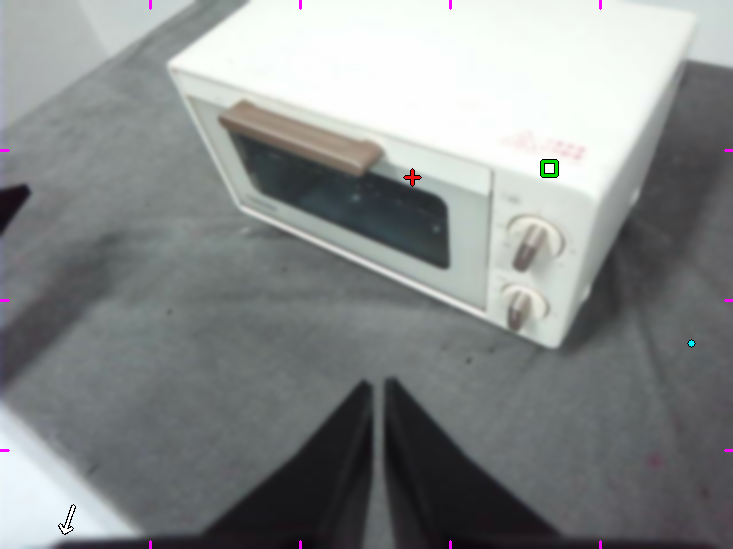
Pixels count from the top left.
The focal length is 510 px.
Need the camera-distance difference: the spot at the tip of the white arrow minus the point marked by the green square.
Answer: The difference in camera distance, the spot at the tip of the white arrow minus the point marked by the green square, is 4.3 inches.
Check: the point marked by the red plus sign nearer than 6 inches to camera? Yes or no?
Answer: no
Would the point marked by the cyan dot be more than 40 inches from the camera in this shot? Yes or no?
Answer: no
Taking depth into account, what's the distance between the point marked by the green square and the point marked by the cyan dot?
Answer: Measured point to point, the point marked by the green square and the point marked by the cyan dot are 9.7 inches apart.
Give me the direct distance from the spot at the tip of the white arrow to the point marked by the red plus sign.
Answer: Between the spot at the tip of the white arrow and the point marked by the red plus sign, the distance is 15.4 inches.
